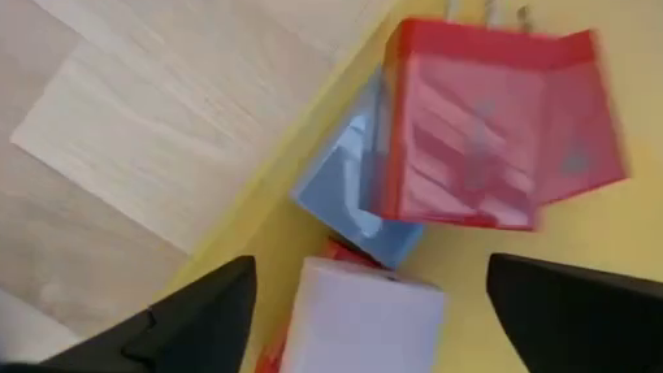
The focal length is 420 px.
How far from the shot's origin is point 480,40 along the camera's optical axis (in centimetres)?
11.3

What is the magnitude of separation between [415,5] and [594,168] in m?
0.09

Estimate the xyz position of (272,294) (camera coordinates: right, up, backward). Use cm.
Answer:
(-2.3, -4.2, -16.3)

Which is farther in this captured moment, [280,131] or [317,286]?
[280,131]

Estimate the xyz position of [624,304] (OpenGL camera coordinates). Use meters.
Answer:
(0.047, -0.019, -0.065)

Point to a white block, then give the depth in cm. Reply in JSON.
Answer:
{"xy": [359, 347], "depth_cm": 11.2}

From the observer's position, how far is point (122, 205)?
6.26 inches

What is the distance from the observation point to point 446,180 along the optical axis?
0.11m

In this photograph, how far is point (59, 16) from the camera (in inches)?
6.18

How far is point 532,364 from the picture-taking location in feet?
0.29

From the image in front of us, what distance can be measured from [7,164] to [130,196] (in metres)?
0.04

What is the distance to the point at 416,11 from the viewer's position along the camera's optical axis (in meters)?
0.17

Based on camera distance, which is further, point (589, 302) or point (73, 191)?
point (73, 191)

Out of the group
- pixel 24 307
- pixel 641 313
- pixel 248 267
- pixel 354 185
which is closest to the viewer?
pixel 641 313

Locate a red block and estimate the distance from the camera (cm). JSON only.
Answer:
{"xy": [489, 125], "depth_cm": 11.3}

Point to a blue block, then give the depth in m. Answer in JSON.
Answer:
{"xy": [346, 192], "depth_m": 0.133}

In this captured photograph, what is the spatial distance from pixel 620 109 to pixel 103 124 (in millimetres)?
208

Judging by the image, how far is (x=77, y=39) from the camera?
0.517 ft

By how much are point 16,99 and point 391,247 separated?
0.14m

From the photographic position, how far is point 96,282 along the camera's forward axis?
0.16 m
